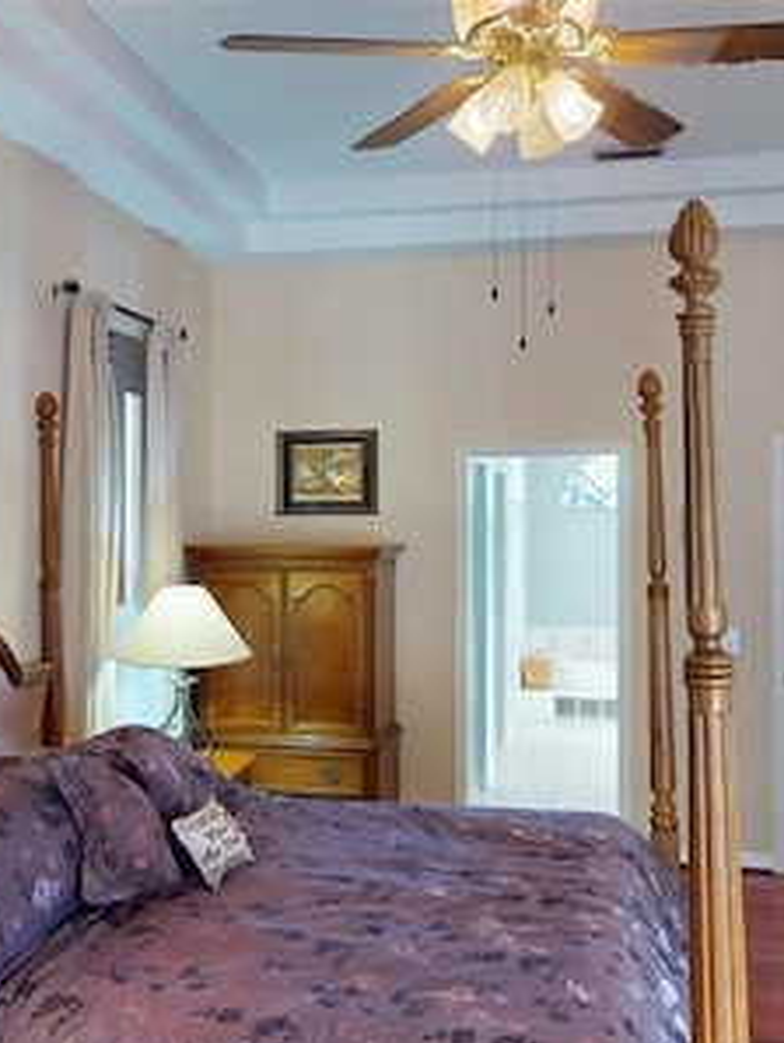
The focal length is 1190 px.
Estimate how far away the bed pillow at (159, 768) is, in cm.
297.4
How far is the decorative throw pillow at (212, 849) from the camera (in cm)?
284.2
